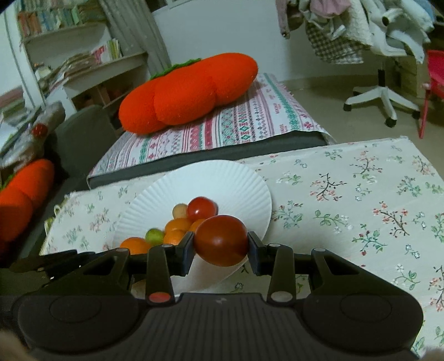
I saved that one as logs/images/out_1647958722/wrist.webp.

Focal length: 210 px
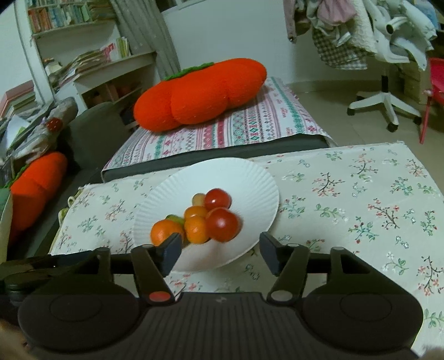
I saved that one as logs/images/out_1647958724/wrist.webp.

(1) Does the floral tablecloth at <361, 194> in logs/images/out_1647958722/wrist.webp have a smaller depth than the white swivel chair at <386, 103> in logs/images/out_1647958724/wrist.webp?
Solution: yes
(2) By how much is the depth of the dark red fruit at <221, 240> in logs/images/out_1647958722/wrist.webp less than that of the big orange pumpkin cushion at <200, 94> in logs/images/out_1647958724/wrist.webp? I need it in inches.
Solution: 10.5
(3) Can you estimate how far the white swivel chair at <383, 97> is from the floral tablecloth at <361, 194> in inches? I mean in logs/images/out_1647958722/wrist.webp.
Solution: 44.8
